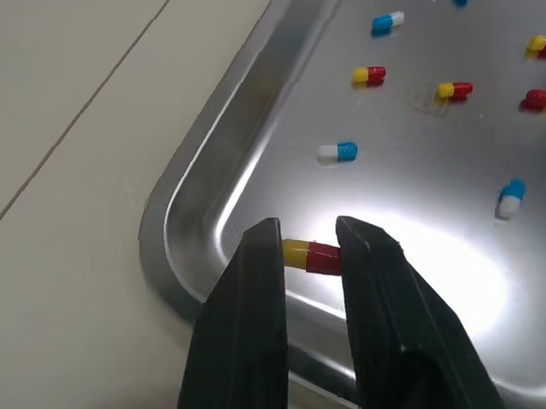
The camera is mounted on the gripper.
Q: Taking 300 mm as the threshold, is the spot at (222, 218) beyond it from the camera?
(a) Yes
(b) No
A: (b) No
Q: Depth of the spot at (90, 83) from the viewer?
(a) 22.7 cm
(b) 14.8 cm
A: (a) 22.7 cm
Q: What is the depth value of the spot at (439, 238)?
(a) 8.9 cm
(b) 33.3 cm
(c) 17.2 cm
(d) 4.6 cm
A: (c) 17.2 cm
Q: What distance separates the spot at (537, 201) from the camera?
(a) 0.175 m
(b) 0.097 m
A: (a) 0.175 m
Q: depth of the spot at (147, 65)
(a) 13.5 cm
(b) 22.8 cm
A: (b) 22.8 cm
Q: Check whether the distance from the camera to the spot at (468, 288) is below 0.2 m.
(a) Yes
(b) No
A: (a) Yes
